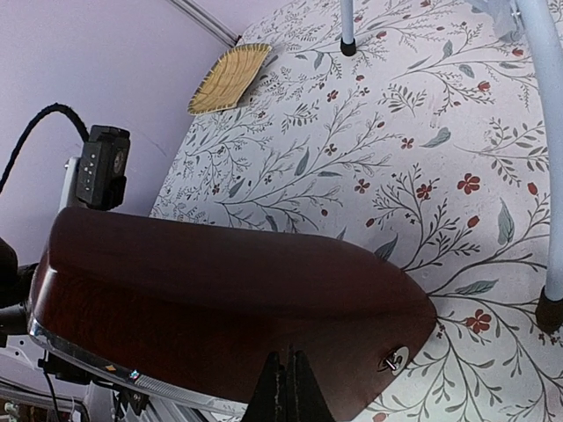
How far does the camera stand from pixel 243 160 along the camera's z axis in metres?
0.405

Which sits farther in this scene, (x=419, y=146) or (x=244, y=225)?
(x=244, y=225)

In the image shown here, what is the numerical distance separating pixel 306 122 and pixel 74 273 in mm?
313

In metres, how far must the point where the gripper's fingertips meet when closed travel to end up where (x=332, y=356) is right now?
0.029

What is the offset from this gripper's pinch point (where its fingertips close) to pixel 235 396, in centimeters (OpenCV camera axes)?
(-2.0, 2.2, 0.8)

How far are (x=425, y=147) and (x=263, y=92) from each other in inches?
11.78

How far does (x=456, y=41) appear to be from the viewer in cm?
23.4

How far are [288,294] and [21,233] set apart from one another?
25.20 inches

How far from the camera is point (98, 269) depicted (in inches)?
2.75

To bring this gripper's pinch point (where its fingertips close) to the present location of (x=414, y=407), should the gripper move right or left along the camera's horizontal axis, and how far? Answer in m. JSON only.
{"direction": "right", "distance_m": 0.083}

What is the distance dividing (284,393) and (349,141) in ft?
0.819

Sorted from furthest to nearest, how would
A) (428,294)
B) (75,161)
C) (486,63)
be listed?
(486,63) > (428,294) > (75,161)

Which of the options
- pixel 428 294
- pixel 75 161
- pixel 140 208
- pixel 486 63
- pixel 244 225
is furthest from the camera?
pixel 140 208

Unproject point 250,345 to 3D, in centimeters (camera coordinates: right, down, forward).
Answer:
(-1.1, 4.5, 9.2)

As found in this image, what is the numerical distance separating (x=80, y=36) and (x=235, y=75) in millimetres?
374

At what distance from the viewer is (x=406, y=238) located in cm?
20.7

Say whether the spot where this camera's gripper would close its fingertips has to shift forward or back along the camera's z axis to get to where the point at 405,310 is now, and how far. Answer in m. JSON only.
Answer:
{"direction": "forward", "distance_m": 0.040}

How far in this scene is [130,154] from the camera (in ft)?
1.989

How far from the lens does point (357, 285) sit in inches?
5.10

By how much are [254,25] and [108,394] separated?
0.888 metres

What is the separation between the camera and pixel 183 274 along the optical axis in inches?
3.42

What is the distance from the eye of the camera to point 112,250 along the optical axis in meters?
0.081

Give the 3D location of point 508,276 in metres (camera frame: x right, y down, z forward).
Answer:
(0.139, 0.042, 0.146)

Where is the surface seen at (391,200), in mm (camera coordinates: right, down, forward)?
(86, -7, 229)

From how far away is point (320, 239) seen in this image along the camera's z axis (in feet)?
0.563

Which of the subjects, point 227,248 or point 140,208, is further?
point 140,208

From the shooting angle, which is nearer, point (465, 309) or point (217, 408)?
point (217, 408)
